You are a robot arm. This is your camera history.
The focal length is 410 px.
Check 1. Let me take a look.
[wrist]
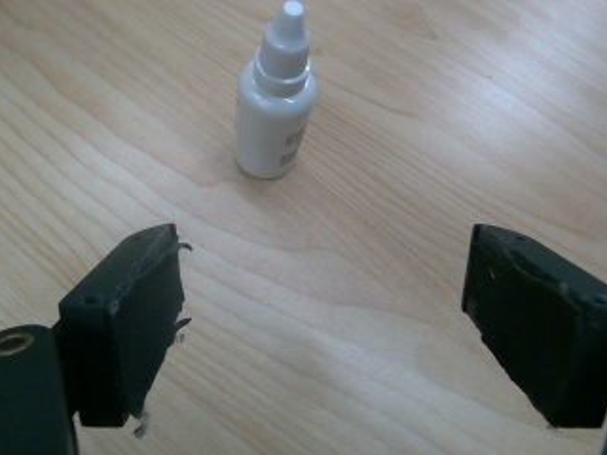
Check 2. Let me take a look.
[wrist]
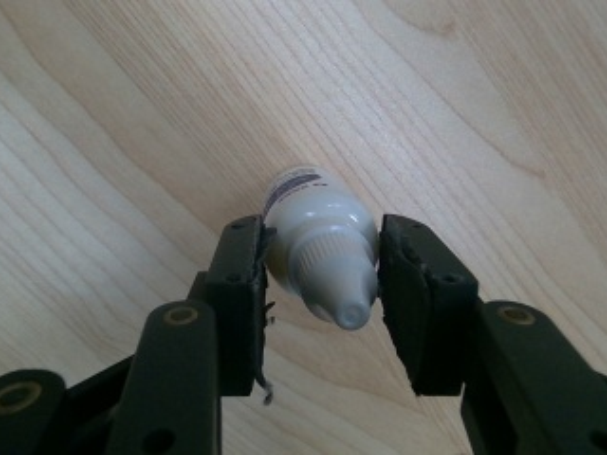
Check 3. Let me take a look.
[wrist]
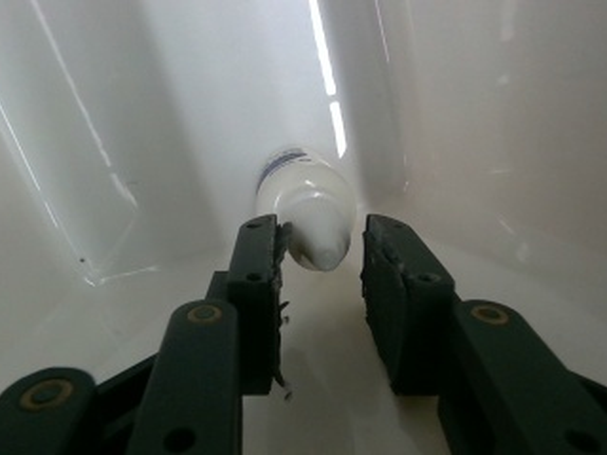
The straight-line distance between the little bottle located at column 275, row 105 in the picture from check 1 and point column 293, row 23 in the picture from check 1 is 1.2 inches.
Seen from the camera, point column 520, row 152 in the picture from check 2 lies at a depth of 6.1 inches.
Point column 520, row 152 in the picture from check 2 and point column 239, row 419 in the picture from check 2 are 6.1 inches apart.
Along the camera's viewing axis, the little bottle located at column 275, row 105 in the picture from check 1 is 5.9 inches out.
